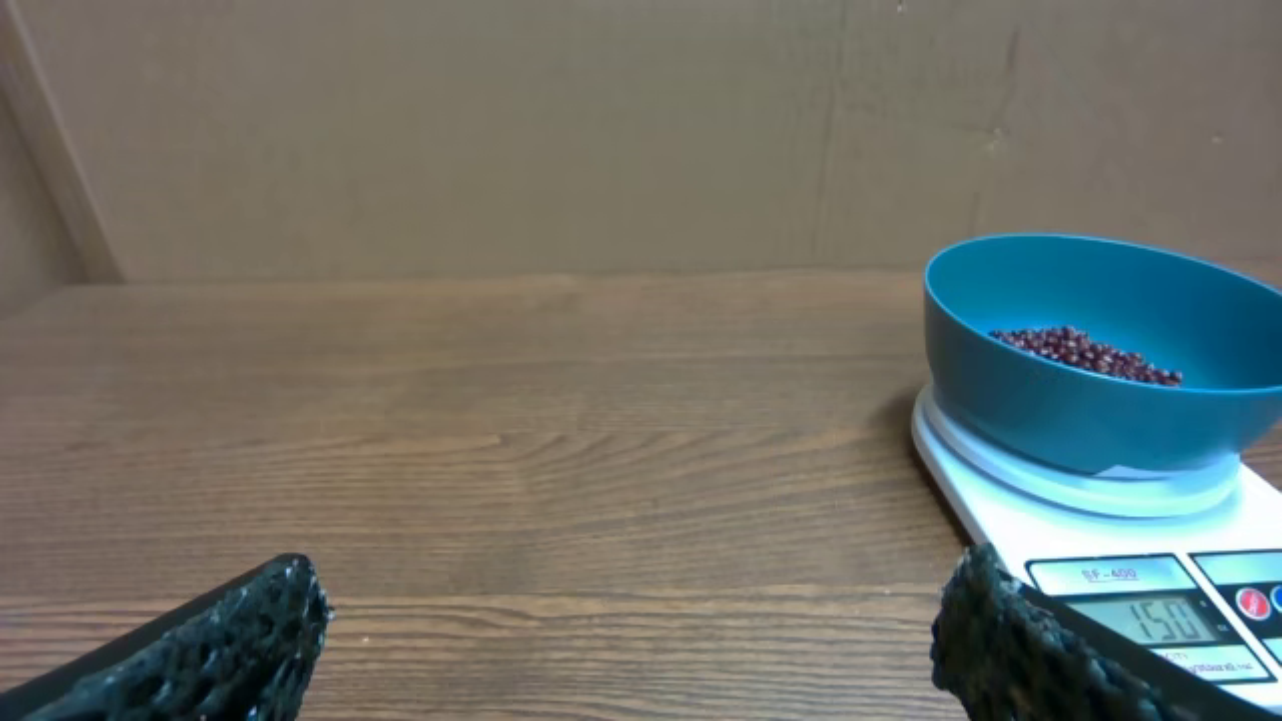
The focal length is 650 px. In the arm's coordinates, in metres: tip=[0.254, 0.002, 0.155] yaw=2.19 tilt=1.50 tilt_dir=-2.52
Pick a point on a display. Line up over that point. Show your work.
Display: pixel (1154, 619)
Going straight down, the gripper lands: below the image
Offset right in the image ≈ 0.202 m
Offset up in the image ≈ 0.104 m
Image right, in the arm's axes = (cos(yaw), sin(yaw)) = (cos(2.19), sin(2.19)) = (-0.580, 0.814)
Image up, in the arm's axes = (-sin(yaw), cos(yaw)) = (-0.814, -0.580)
Move = offset right · image right + offset up · image up = 0.202 · (-0.580, 0.814) + 0.104 · (-0.814, -0.580) = (-0.202, 0.104) m
New position = tip + move = (0.254, 0.002) + (-0.202, 0.104) = (0.052, 0.106) m
Length of the move = √((-0.202)² + 0.104²) = 0.227 m
Lined up before moving (within 0.02 m)? 0.227 ≥ 0.02, so no
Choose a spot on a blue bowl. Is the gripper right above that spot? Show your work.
Blue bowl: pixel (1158, 303)
Going straight down, the gripper lands: below the image
Offset right in the image ≈ 0.288 m
Offset up in the image ≈ 0.263 m
Image right, in the arm's axes = (cos(yaw), sin(yaw)) = (cos(2.19), sin(2.19)) = (-0.580, 0.814)
Image up, in the arm's axes = (-sin(yaw), cos(yaw)) = (-0.814, -0.580)
Move = offset right · image right + offset up · image up = 0.288 · (-0.580, 0.814) + 0.263 · (-0.814, -0.580) = (-0.381, 0.082) m
New position = tip + move = (0.254, 0.002) + (-0.381, 0.082) = (-0.127, 0.084) m
Length of the move = √((-0.381)² + 0.082²) = 0.390 m
Lined up (within 0.02 m)? 0.390 ≥ 0.02, so no
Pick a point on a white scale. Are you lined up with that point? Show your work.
White scale: pixel (1150, 547)
Going straight down, the gripper lands: below the image
Offset right in the image ≈ 0.222 m
Offset up in the image ≈ 0.138 m
Image right, in the arm's axes = (cos(yaw), sin(yaw)) = (cos(2.19), sin(2.19)) = (-0.580, 0.814)
Image up, in the arm's axes = (-sin(yaw), cos(yaw)) = (-0.814, -0.580)
Move = offset right · image right + offset up · image up = 0.222 · (-0.580, 0.814) + 0.138 · (-0.814, -0.580) = (-0.241, 0.101) m
New position = tip + move = (0.254, 0.002) + (-0.241, 0.101) = (0.013, 0.103) m
Length of the move = √((-0.241)² + 0.101²) = 0.261 m
Lined up (within 0.02 m)? 0.261 ≥ 0.02, so no
